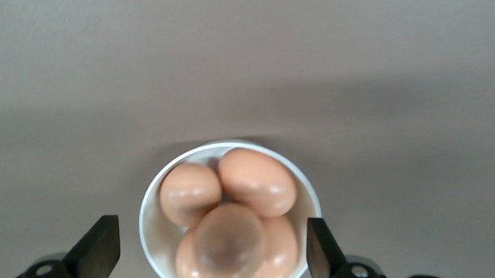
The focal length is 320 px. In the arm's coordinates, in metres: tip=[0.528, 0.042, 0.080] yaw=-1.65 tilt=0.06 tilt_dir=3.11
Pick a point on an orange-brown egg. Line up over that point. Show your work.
Orange-brown egg: at (279, 263)
Where the gripper would land: (218, 196)
Error right in the picture ≈ 0.037 m
Error up in the picture ≈ -0.039 m
Picture right, in the arm's axes = (cos(yaw), sin(yaw)) = (cos(-1.65), sin(-1.65)) = (-0.079, -0.997)
Picture up, in the arm's axes = (-sin(yaw), cos(yaw)) = (0.997, -0.079)
Move = error right × picture right + error up × picture up = 0.037 × (-0.079, -0.997) + (-0.039) × (0.997, -0.079) = (-0.042, -0.034) m
New position = tip + move = (0.528, 0.042) + (-0.042, -0.034) = (0.486, 0.008) m
Distance to move = √((-0.042)² + (-0.034)²) = 0.054 m
Lined up already (within 0.02 m)? 0.054 ≥ 0.02, so no
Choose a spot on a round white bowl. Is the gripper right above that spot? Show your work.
Round white bowl: at (160, 235)
Where the gripper would land: (218, 196)
Error right in the picture ≈ -0.040 m
Error up in the picture ≈ -0.034 m
Picture right, in the arm's axes = (cos(yaw), sin(yaw)) = (cos(-1.65), sin(-1.65)) = (-0.079, -0.997)
Picture up, in the arm's axes = (-sin(yaw), cos(yaw)) = (0.997, -0.079)
Move = error right × picture right + error up × picture up = -0.040 × (-0.079, -0.997) + (-0.034) × (0.997, -0.079) = (-0.031, 0.043) m
New position = tip + move = (0.528, 0.042) + (-0.031, 0.043) = (0.497, 0.085) m
Distance to move = √((-0.031)² + 0.043²) = 0.053 m
Lined up (within 0.02 m)? 0.053 ≥ 0.02, so no
